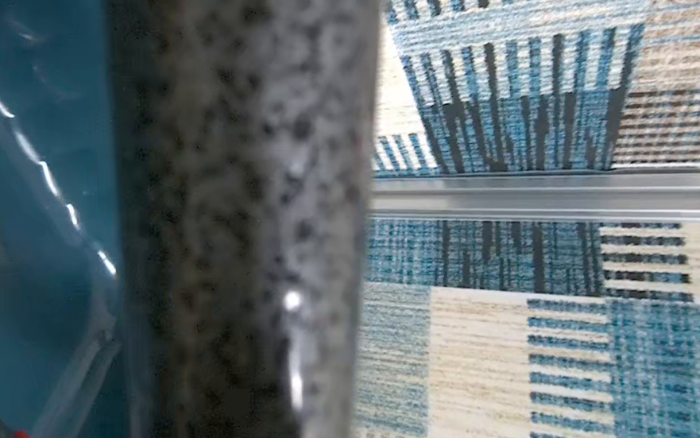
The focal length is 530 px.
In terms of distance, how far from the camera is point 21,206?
192 millimetres

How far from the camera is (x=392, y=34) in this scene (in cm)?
36.4

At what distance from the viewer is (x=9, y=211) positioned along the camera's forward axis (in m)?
0.186

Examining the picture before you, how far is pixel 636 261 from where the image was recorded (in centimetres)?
52.5

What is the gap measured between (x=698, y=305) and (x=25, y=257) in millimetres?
511

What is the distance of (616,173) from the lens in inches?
20.51

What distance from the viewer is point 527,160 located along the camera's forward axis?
1.714 ft

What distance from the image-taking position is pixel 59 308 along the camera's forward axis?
0.213 metres

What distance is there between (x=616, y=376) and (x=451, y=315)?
0.443ft

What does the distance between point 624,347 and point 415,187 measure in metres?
0.216

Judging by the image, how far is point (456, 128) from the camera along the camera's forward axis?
0.479 meters

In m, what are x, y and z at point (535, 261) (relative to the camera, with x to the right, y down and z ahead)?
(0.166, 0.034, 0.547)

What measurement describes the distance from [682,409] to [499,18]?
33.0 centimetres

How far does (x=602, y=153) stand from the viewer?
19.64 inches

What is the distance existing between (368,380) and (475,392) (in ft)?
0.322

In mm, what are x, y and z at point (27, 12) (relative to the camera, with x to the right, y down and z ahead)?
(-109, -65, 159)

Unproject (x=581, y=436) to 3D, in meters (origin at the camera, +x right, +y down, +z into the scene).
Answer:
(0.181, 0.162, 0.496)
